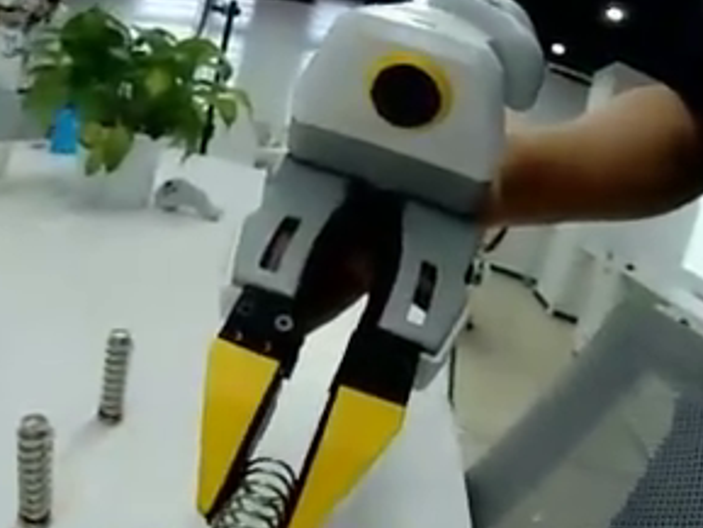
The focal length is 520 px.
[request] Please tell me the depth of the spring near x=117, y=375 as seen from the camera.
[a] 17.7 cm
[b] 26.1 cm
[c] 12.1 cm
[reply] [b] 26.1 cm
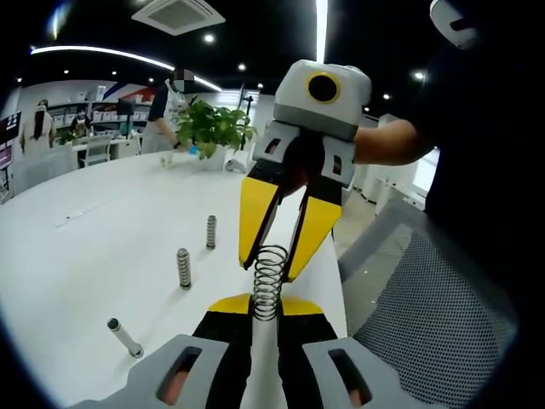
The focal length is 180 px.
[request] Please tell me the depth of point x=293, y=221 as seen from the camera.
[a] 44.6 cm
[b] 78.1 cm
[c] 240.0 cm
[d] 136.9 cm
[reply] [a] 44.6 cm
